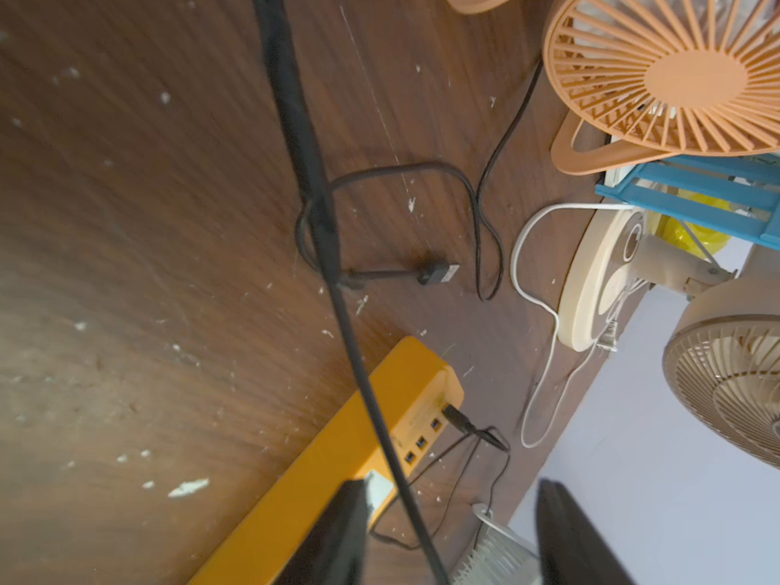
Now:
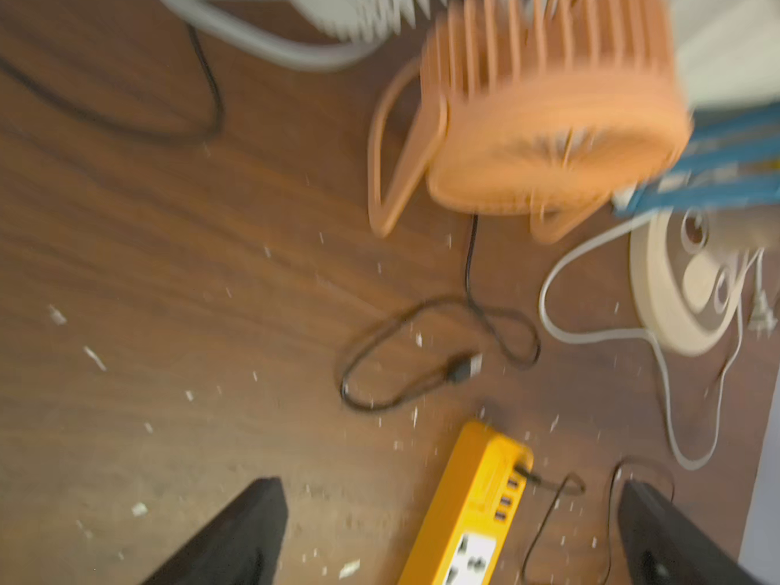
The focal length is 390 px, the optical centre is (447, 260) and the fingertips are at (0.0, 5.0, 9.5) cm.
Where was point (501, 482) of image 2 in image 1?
[427, 420]
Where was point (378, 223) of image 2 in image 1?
out of view
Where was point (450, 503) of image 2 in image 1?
[365, 429]
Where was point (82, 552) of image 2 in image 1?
out of view
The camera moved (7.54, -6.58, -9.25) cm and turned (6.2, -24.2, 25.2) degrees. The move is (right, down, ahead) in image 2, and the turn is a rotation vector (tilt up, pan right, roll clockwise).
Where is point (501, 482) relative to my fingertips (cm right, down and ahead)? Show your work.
Match in image 1: (427, 420)
Lens distortion: small
Without the rotation = (427, 420) rotated by (-6.2, 24.2, -25.2) degrees = (694, 445)
Disparity in x = 694 − 501 = 193 px
Pixels from centre = 694 − 447 = 247 px
Depth = (focal length × move right − pixels from centre × move ahead) / disparity = (390 × 7.54 − 247 × (-9.25)) / 193 = (2940.6 − (-2284.75)) / 193 = 5225.35 / 193 = 27.1 cm
Right of the camera ≈ 3.7 cm
Down from the camera ≈ 14.4 cm
Offset = (right, down, depth) − fingertips = (3.7, 14.4, 27.1) − (0.0, 5.0, 9.5) = (3.7, 9.4, 17.6) cm
Between the fingers? no
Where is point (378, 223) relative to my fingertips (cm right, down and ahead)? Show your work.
Match in image 1: out of view, so can't triangulate
Estimated depth ≈ 24.1 cm
Right of the camera ≈ -4.3 cm
Down from the camera ≈ -2.1 cm
Offset = (right, down, depth) − fingertips = (-4.3, -2.1, 24.1) − (0.0, 5.0, 9.5) = (-4.3, -7.1, 14.6) cm
Between the fingers? no
